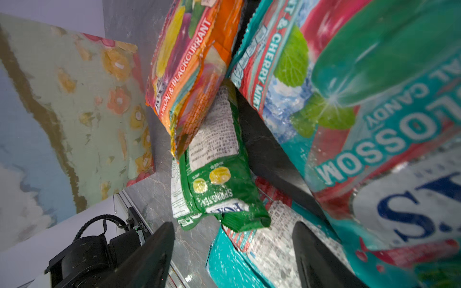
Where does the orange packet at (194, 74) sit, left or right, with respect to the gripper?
Left.
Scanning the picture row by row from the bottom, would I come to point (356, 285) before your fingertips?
Yes.
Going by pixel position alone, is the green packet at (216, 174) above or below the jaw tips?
Above.
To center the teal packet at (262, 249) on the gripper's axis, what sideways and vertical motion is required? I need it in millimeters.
Right by 21 mm / down by 29 mm.
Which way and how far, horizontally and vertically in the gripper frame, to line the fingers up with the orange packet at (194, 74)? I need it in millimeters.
Left by 24 mm / up by 77 mm.
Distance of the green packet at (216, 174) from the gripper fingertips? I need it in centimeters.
3.6 cm.
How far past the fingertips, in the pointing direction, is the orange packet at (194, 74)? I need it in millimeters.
43 mm.
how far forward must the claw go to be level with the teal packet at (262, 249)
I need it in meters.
0.009 m.
